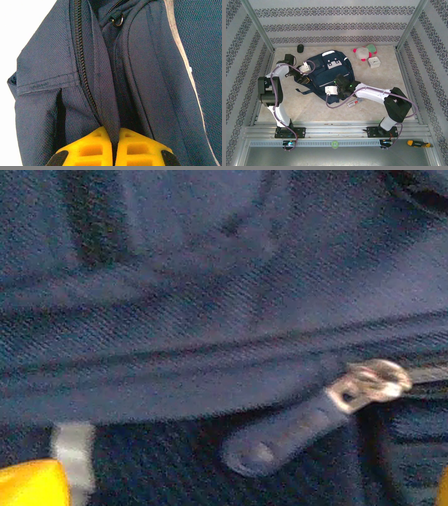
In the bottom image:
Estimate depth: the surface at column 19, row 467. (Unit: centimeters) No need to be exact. Roughly 9 centimeters.
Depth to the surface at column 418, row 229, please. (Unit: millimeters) Roughly 104 millimeters.
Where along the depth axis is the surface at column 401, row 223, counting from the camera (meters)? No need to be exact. Roughly 0.10 meters.
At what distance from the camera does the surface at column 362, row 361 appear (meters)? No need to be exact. Roughly 0.11 meters.
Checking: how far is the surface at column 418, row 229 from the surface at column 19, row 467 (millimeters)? Roughly 93 millimeters.
